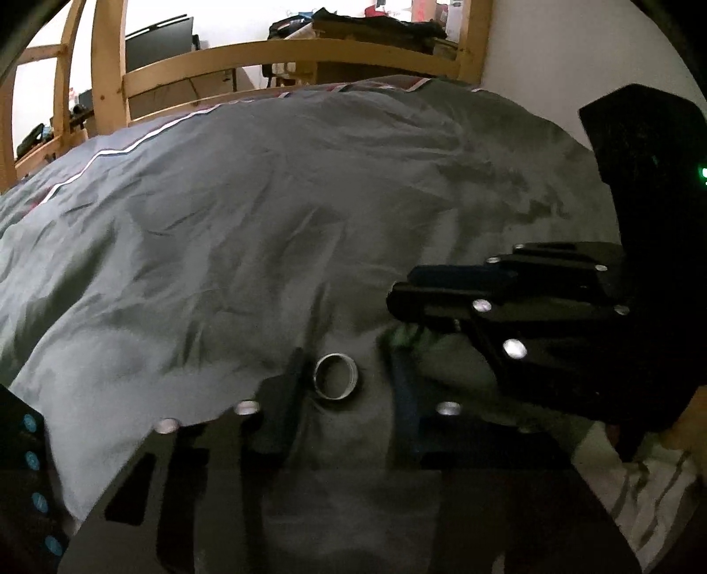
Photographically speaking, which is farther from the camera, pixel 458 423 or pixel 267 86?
pixel 267 86

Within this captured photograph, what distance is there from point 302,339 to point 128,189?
20.2 cm

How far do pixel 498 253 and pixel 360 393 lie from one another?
142 millimetres

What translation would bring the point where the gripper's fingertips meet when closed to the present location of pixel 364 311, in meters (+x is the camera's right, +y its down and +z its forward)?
(0.007, -0.026, 0.002)

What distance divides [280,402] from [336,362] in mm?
36

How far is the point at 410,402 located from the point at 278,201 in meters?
0.151

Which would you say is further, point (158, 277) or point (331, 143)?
point (331, 143)

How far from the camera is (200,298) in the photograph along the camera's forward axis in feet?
0.388

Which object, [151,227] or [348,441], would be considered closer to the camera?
[348,441]

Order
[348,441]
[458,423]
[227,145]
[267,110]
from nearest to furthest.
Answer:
1. [458,423]
2. [348,441]
3. [227,145]
4. [267,110]

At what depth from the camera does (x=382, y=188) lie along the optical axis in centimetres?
20.3

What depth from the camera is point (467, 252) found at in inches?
6.62

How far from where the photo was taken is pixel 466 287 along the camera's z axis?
13.4 cm

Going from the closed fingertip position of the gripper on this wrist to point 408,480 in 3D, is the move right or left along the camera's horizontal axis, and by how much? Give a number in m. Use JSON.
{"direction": "right", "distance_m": 0.022}

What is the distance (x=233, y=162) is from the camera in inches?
7.97

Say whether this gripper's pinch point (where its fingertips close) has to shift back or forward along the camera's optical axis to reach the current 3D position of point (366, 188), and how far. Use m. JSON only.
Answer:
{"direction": "forward", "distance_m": 0.070}

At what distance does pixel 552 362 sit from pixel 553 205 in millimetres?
280

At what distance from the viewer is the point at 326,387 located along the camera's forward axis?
10.6 cm

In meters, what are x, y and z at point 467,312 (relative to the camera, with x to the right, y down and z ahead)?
(0.049, 0.008, 0.107)

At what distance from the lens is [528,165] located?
303mm

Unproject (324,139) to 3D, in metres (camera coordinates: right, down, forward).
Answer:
(-0.027, -0.162, 0.251)

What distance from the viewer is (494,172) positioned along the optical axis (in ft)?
0.868

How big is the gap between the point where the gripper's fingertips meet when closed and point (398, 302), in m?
0.039

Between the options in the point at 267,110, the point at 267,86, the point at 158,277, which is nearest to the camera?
the point at 158,277

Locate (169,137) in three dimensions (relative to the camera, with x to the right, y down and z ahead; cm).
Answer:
(-23.3, -20.2, 24.8)

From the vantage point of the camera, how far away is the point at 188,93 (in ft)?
3.790
